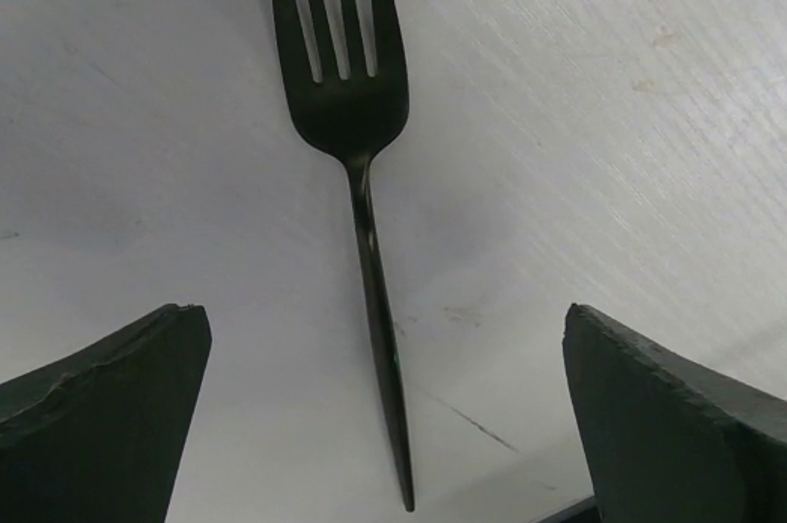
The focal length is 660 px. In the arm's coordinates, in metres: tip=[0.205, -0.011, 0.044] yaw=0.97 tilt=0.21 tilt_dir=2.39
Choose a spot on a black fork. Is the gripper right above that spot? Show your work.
Black fork: at (349, 111)
Where the gripper would land: (379, 246)
Error right in the image ~ -0.007 m
Error up in the image ~ 0.038 m
Image right, in the arm's axes = (cos(yaw), sin(yaw)) = (cos(0.97), sin(0.97)) = (0.565, 0.825)
Image up, in the arm's axes = (-sin(yaw), cos(yaw)) = (-0.825, 0.565)
Move = error right * image right + error up * image up = -0.007 * (0.565, 0.825) + 0.038 * (-0.825, 0.565) = (-0.035, 0.016) m
Target = tip + move = (0.205, -0.011) + (-0.035, 0.016) = (0.170, 0.005) m
Length of the move = sqrt((-0.035)**2 + 0.016**2) = 0.038 m
Lined up (within 0.02 m)? 0.038 >= 0.02, so no
